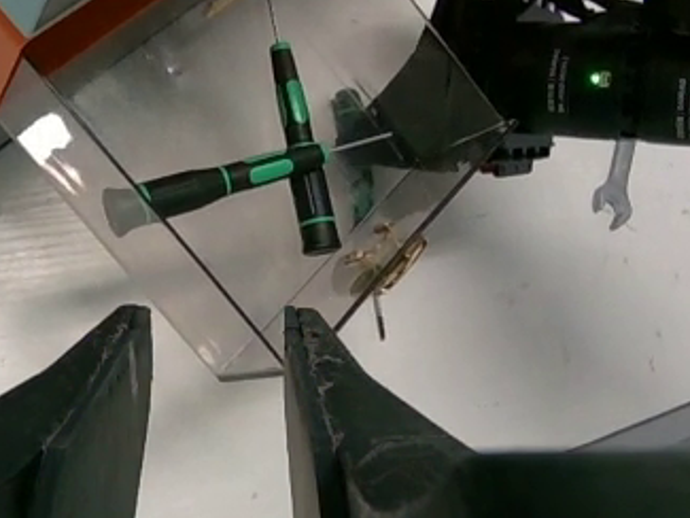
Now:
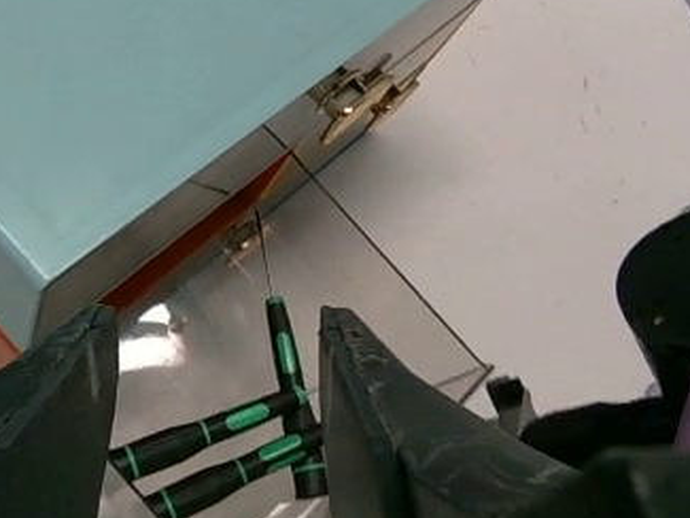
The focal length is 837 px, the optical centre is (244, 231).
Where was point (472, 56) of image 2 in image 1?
out of view
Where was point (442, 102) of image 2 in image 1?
out of view
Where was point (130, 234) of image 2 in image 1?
out of view
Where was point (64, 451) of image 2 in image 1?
on the gripper
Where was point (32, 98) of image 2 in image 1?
out of view
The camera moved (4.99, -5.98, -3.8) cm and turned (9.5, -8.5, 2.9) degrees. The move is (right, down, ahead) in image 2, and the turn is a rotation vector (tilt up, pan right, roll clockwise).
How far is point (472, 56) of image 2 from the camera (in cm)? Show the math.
Match in image 1: out of view, so can't triangulate
Depth ≈ 66.5 cm
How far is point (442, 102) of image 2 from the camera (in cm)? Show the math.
Match in image 1: out of view, so can't triangulate
Depth ≈ 63.5 cm
